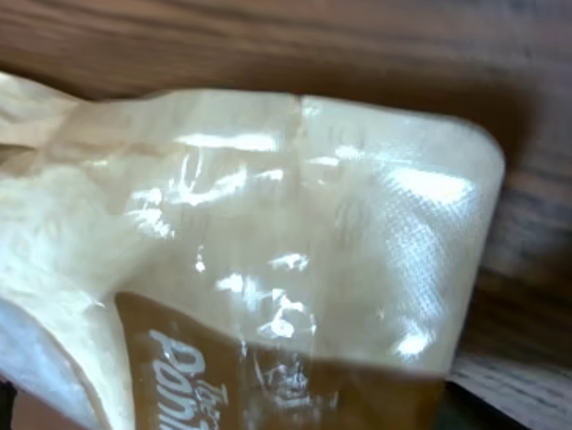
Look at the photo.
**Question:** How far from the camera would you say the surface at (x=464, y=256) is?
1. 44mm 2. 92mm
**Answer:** 2. 92mm

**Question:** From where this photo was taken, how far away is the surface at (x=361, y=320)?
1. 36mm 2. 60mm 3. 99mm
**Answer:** 3. 99mm

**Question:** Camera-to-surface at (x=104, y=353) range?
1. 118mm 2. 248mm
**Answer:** 1. 118mm

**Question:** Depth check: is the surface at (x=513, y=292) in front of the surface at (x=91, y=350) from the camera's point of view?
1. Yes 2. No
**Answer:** 1. Yes

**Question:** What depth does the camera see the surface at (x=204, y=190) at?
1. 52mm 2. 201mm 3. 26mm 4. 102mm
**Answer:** 4. 102mm

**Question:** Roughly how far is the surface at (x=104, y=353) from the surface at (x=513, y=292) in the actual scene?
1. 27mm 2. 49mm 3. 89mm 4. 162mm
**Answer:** 3. 89mm

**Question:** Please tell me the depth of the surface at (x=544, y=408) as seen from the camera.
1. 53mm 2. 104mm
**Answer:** 2. 104mm

